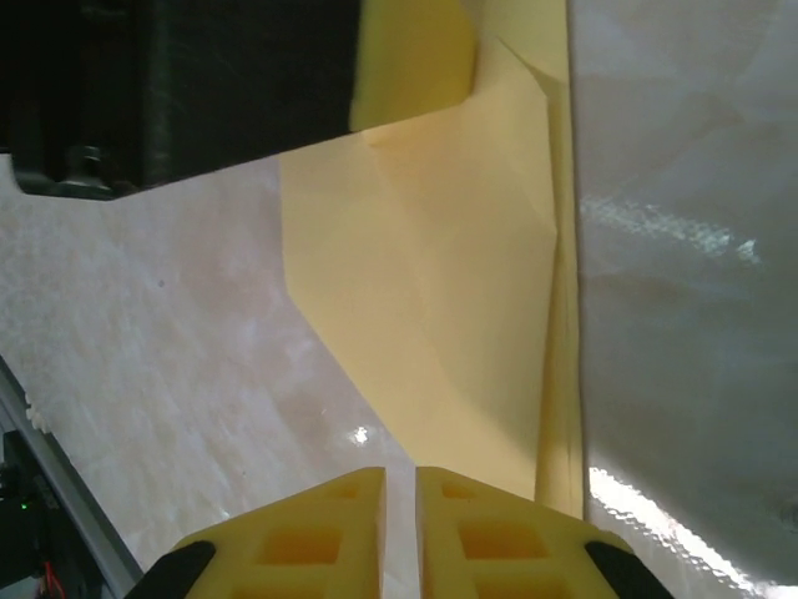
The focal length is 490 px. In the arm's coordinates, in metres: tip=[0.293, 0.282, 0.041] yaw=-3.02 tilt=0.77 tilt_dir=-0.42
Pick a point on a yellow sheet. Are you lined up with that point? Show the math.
Yellow sheet: at (425, 252)
Spot straight below the gripper: (489, 441)
Gap right in the image ≈ -0.018 m
Gap up in the image ≈ 0.045 m
Image right, in the arm's axes = (cos(yaw), sin(yaw)) = (cos(-3.02), sin(-3.02)) = (-0.993, -0.121)
Image up, in the arm's axes = (-sin(yaw), cos(yaw)) = (0.121, -0.993)
Move = gap right × image right + gap up × image up = -0.018 × (-0.993, -0.121) + 0.045 × (0.121, -0.993) = (0.023, -0.043) m
New position = tip + move = (0.293, 0.282) + (0.023, -0.043) = (0.316, 0.239) m
Length of the move = √(0.023² + (-0.043)²) = 0.049 m
Lined up (within 0.02 m)? 0.049 ≥ 0.02, so no
